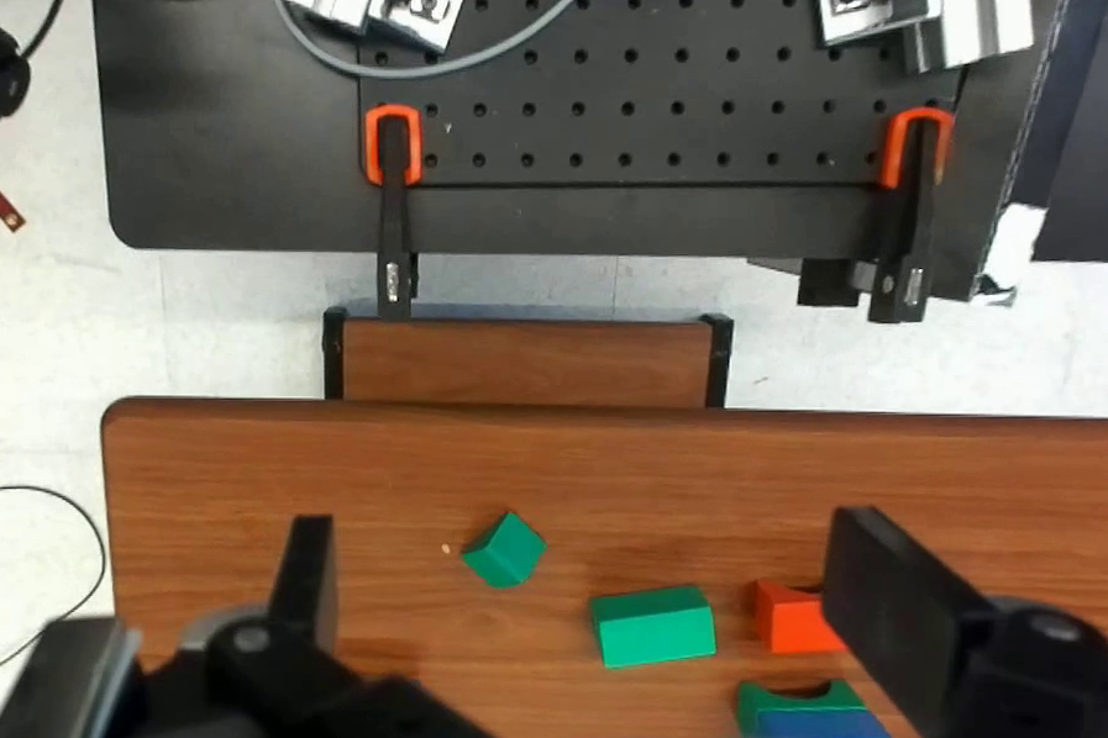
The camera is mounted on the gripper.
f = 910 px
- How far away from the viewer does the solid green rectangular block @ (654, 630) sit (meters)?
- around 0.496 meters
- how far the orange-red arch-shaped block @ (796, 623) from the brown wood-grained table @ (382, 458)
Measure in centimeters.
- around 24.0 centimeters
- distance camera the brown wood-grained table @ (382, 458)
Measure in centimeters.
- around 49.2 centimeters
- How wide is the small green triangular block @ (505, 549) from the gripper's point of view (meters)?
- around 0.038 meters
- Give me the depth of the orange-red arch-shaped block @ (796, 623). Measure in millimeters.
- around 488 millimeters
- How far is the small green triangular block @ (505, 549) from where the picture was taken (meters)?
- around 0.486 meters
